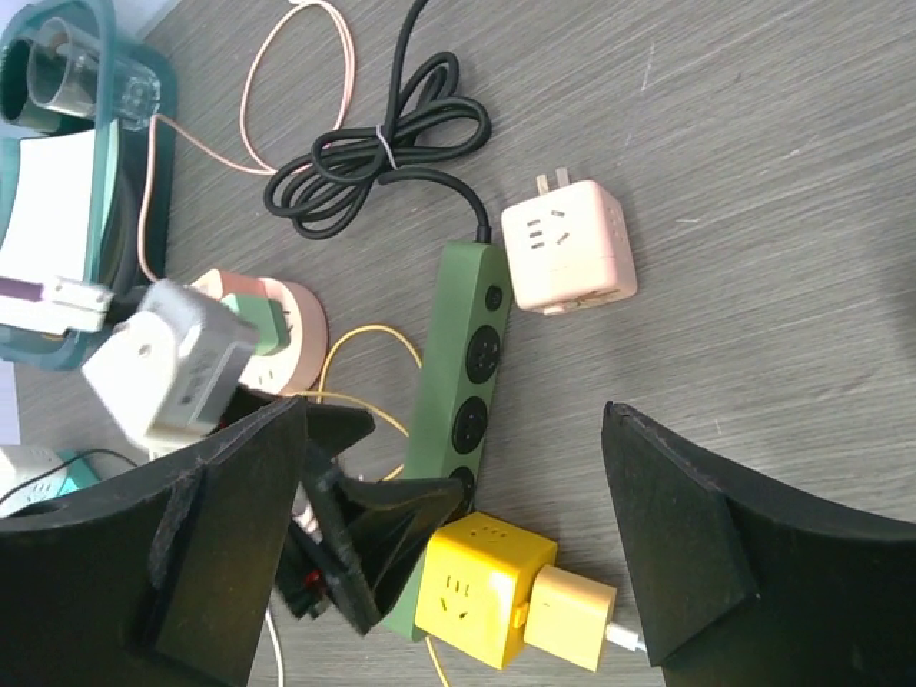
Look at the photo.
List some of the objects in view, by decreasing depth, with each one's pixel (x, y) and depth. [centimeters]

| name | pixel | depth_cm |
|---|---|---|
| white paper | [9, 407] | 76.3 |
| white paper | [46, 235] | 56.8 |
| clear plastic cup | [65, 60] | 55.8 |
| teal plastic basket | [119, 158] | 50.8 |
| green power strip | [463, 349] | 33.1 |
| yellow cube adapter | [480, 571] | 30.7 |
| pale yellow plug adapter | [491, 587] | 30.4 |
| yellow cube adapter | [568, 614] | 30.1 |
| pink cube power adapter | [568, 248] | 28.8 |

